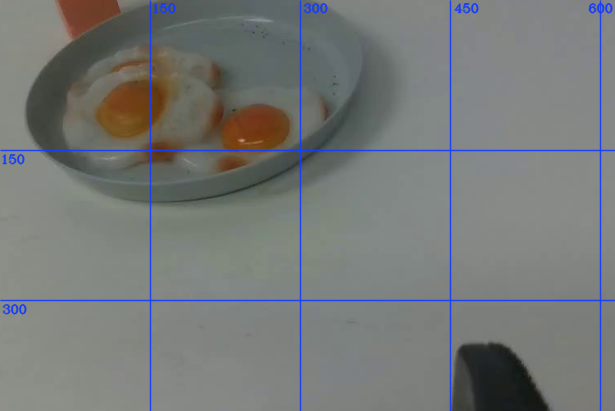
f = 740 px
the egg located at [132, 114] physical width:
9.2cm
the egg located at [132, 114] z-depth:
39.1cm
